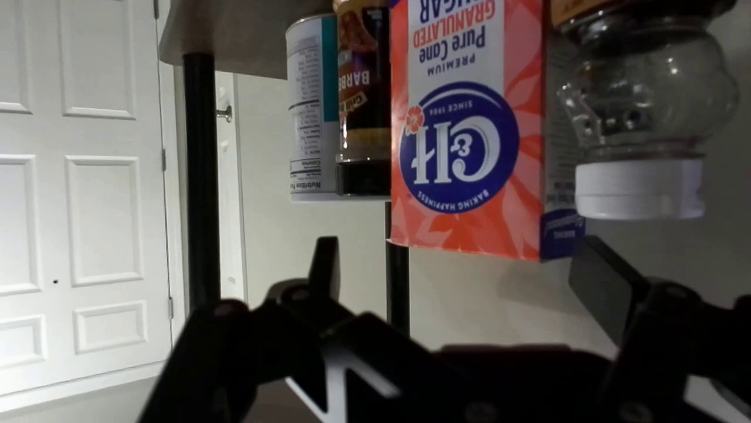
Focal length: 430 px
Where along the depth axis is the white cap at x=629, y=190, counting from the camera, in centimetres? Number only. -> 13.8
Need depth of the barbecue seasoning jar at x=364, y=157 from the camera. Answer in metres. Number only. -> 0.266
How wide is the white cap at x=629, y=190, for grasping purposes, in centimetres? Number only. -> 1.9
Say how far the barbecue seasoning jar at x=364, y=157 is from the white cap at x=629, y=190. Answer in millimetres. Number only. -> 159
